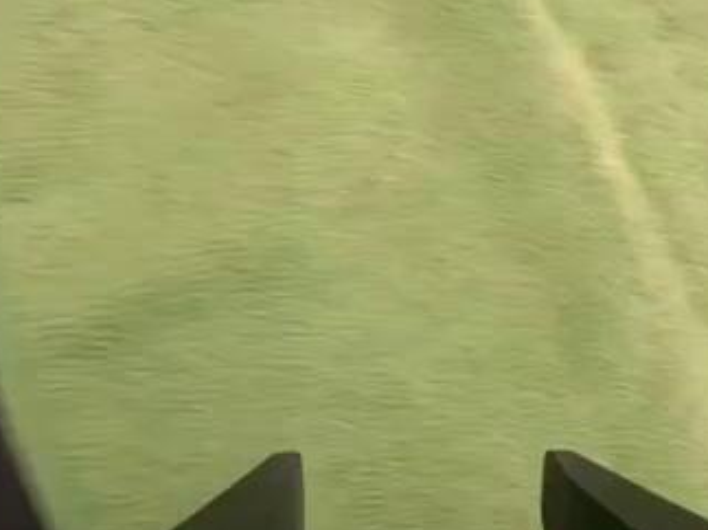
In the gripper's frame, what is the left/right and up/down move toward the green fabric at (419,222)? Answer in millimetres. You'd move 3 mm right and 30 mm up.
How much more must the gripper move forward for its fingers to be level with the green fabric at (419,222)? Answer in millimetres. Estimated 59 mm.
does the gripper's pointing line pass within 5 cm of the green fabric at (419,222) Yes
